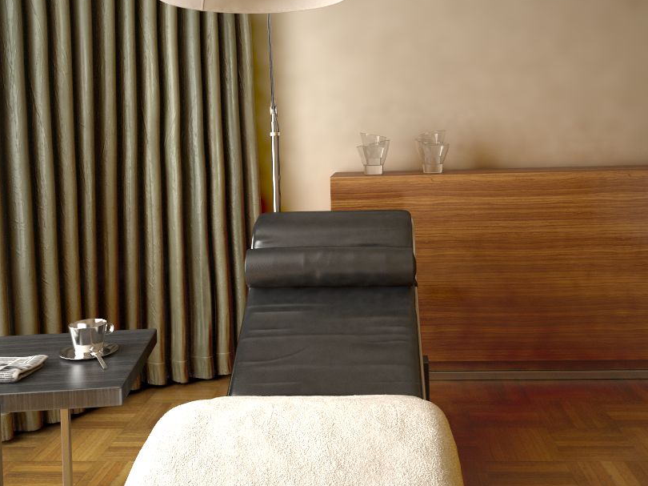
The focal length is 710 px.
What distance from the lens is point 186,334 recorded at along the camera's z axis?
3.17 metres

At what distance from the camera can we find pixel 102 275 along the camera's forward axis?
2.97 m

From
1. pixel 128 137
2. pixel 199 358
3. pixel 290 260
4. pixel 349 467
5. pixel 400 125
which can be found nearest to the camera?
pixel 349 467

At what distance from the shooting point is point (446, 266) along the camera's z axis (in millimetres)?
3080

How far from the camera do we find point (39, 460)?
2538 mm

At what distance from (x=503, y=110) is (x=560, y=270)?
0.84m

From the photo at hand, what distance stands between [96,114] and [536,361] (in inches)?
84.3

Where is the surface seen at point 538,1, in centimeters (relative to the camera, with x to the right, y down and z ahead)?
(104, -116, 329)

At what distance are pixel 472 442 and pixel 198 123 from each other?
66.9 inches

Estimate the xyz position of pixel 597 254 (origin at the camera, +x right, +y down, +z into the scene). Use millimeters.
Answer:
(1167, 48, 3020)

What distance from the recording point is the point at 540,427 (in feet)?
8.71

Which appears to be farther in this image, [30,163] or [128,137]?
[128,137]

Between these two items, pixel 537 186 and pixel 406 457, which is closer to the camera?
pixel 406 457

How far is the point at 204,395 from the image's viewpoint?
10.1 ft

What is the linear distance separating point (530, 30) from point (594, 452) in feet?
6.33

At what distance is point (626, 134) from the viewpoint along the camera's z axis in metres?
3.35

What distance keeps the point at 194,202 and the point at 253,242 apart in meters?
0.71

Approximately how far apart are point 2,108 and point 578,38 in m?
2.57

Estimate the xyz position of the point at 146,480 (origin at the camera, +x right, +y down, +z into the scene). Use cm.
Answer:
(-32, 43, 135)

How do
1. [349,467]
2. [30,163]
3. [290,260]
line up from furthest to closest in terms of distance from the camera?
[30,163], [290,260], [349,467]

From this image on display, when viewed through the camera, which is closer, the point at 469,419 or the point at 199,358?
the point at 469,419

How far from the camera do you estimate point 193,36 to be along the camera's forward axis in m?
3.03

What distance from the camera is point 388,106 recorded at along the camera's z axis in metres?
3.42
